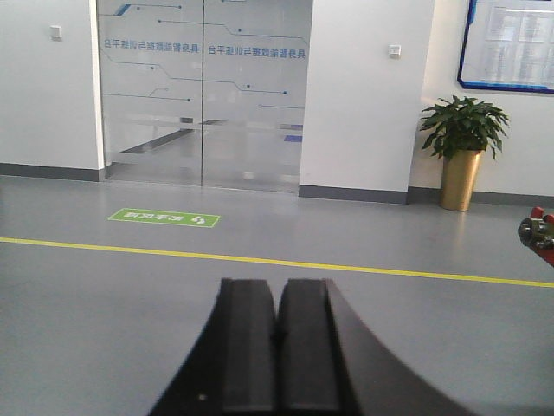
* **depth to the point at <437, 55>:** 359 cm.
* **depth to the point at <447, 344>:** 172 cm.
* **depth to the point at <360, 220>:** 316 cm.
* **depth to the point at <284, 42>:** 348 cm.
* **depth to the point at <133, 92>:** 370 cm.
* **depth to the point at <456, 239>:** 289 cm.
